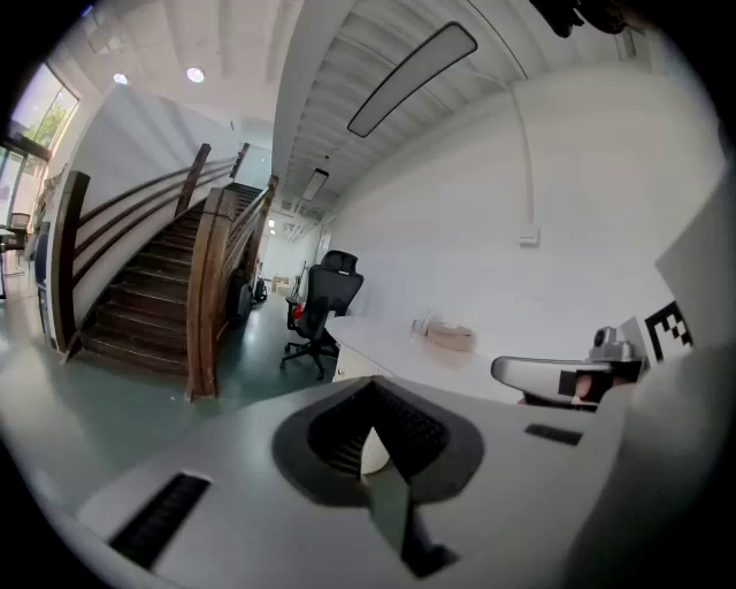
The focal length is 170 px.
[INFO] the cabinet at (350,364) depth: 25.7 in.
[INFO] the spot at pixel (251,288) depth: 86.7 in.
[INFO] the spot at pixel (430,223) depth: 44.0 in.
[INFO] the spot at pixel (409,249) depth: 49.8 in.
[INFO] the spot at pixel (221,270) depth: 32.3 in.
[INFO] the spot at pixel (510,242) depth: 26.2 in.
